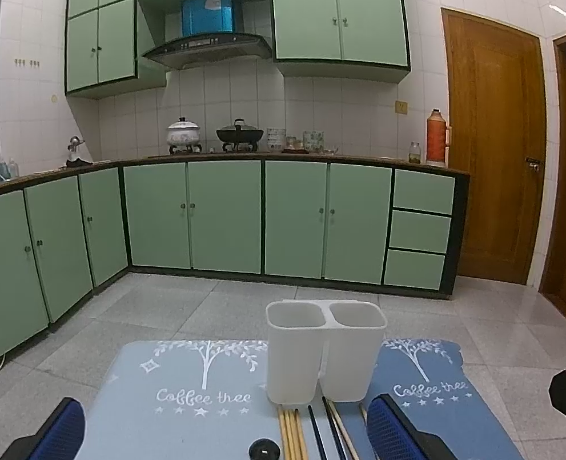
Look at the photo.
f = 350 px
From this vantage point, how far off is point (165, 28)? Round it. 234 cm
How far does point (139, 161) lie from the point of view of this shot? Round it. 207 cm
How much more remote from the camera is point (217, 269) than point (187, 308)? Round it. 40 cm
What is the Euclidean distance between point (187, 308) and point (339, 392)? Round it. 148 cm
Say the depth of point (339, 392). Round it. 43 cm
how about point (24, 172), is it farther than 90 cm from the camera Yes
